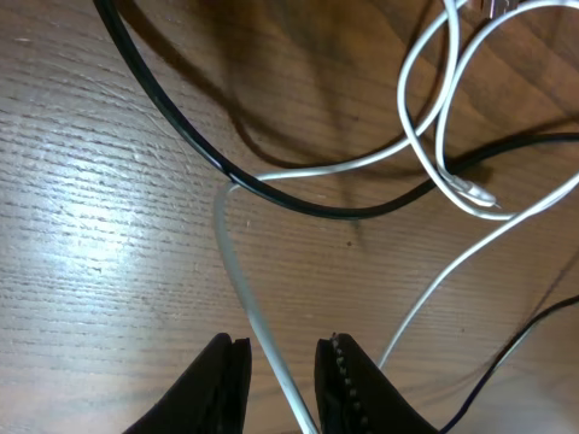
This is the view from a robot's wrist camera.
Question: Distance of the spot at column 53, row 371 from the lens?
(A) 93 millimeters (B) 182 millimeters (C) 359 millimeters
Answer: B

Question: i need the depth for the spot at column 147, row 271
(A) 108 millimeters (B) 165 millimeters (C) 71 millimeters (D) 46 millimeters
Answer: B

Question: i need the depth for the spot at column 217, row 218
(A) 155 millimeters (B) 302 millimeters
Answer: A

